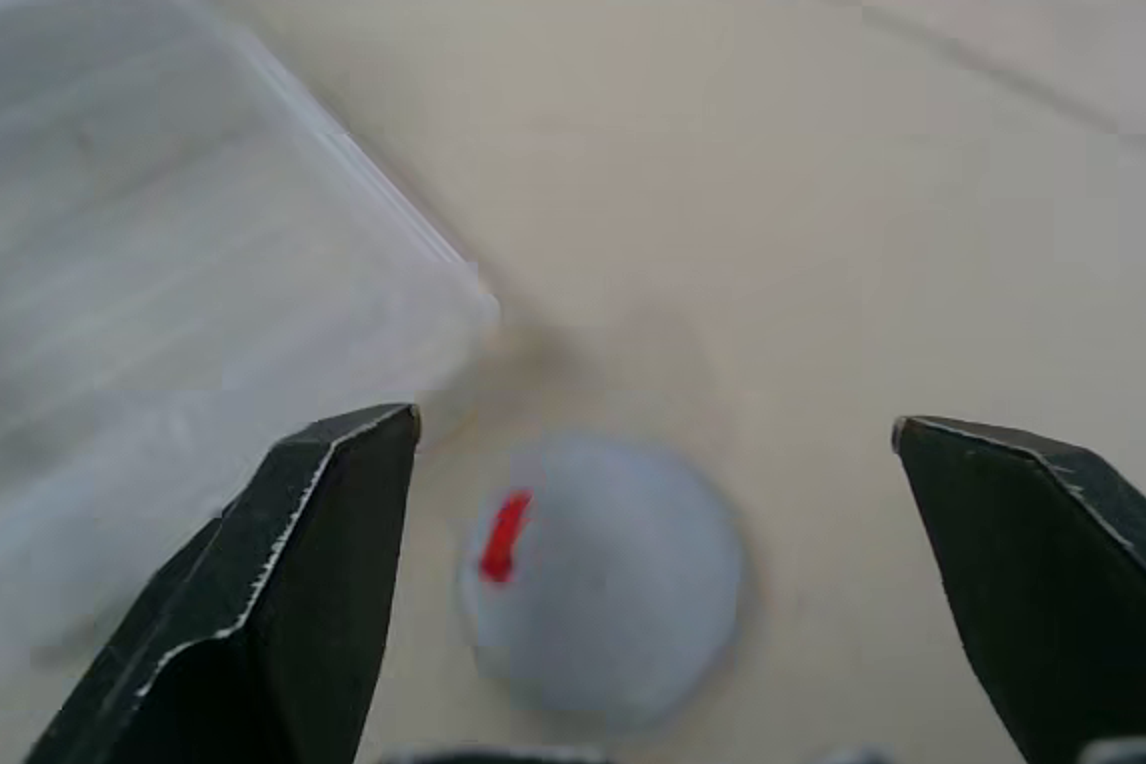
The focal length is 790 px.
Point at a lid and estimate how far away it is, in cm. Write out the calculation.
Location: (603, 573)
Edges: (465, 554), (738, 605)
Size in the image = sqrt((738 - 465)^2 + (605 - 554)^2) = 278 px
Physical size: about 4.9 cm
Distance from the camera = focal length * physical size / size in the image = 790 * 4.9 / 278 = 13.9 cm
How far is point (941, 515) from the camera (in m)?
0.090
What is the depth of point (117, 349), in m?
0.171
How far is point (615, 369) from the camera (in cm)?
16.9
